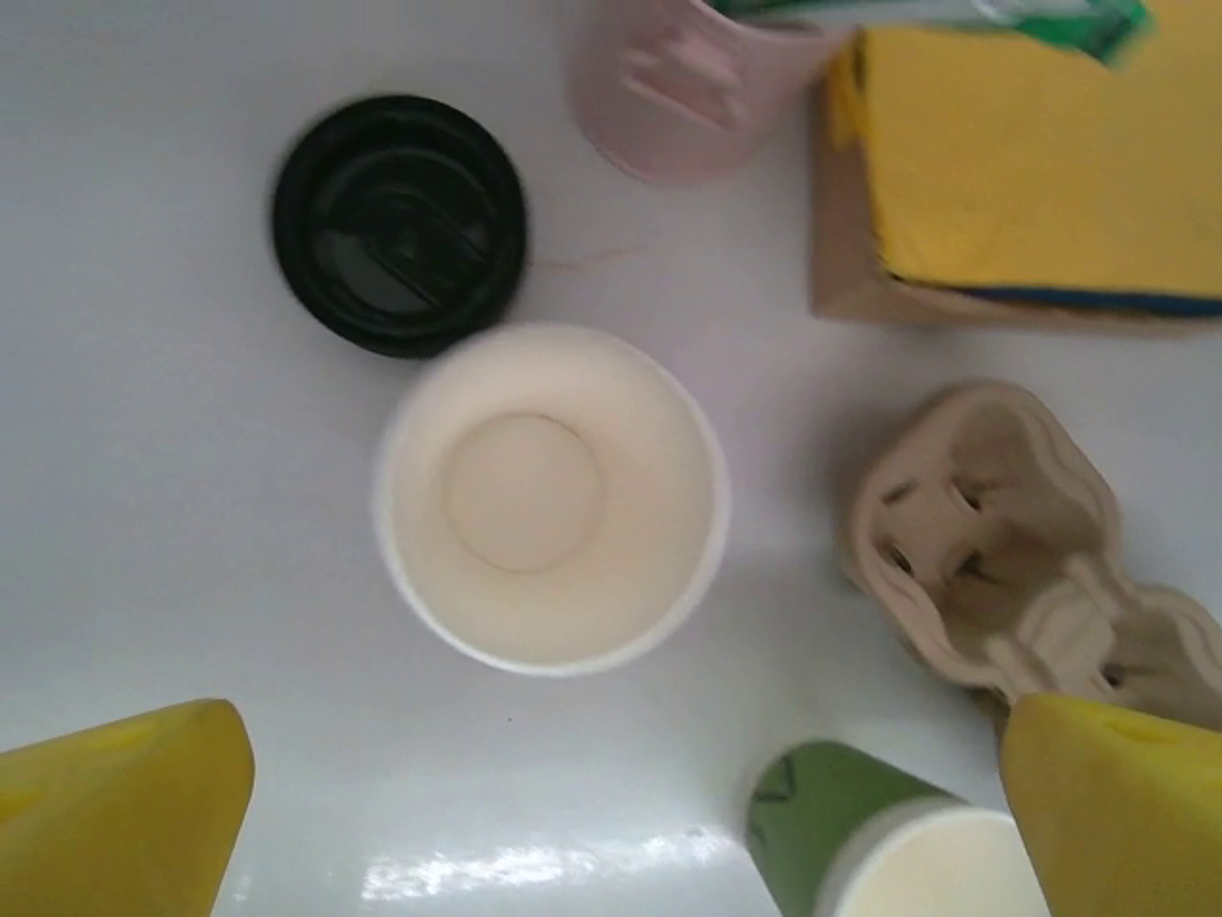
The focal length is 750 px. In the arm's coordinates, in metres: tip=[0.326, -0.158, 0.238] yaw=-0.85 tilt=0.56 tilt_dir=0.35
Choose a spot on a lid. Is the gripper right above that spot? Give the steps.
Lid: at (396, 209)
Going straight down, the gripper lands at: (528, 610)
Offset right in the picture ≈ -0.042 m
Offset up in the picture ≈ 0.143 m
Picture right, in the arm's axes = (cos(yaw), sin(yaw)) = (cos(-0.85), sin(-0.85)) = (0.660, -0.751)
Picture up, in the arm's axes = (-sin(yaw), cos(yaw)) = (0.751, 0.660)
Move = offset right * picture right + offset up * picture up = -0.042 * (0.660, -0.751) + 0.143 * (0.751, 0.660) = (0.080, 0.126) m
Goal = tip + move = (0.326, -0.158) + (0.080, 0.126) = (0.406, -0.032) m
Length of the move = sqrt(0.080^2 + 0.126^2) = 0.149 m
Lined up (within 0.02 m)? 0.149 >= 0.02, so no
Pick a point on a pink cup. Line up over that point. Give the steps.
Pink cup: at (680, 90)
Going straight down, the gripper lands at: (528, 610)
Offset right in the picture ≈ 0.053 m
Offset up in the picture ≈ 0.166 m
Picture right, in the arm's axes = (cos(yaw), sin(yaw)) = (cos(-0.85), sin(-0.85)) = (0.660, -0.751)
Picture up, in the arm's axes = (-sin(yaw), cos(yaw)) = (0.751, 0.660)
Move = offset right * picture right + offset up * picture up = 0.053 * (0.660, -0.751) + 0.166 * (0.751, 0.660) = (0.160, 0.070) m
Goal = tip + move = (0.326, -0.158) + (0.160, 0.070) = (0.486, -0.088) m
Length of the move = sqrt(0.160^2 + 0.070^2) = 0.175 m
Lined up to begin with (within 0.02 m)? 0.175 >= 0.02, so no
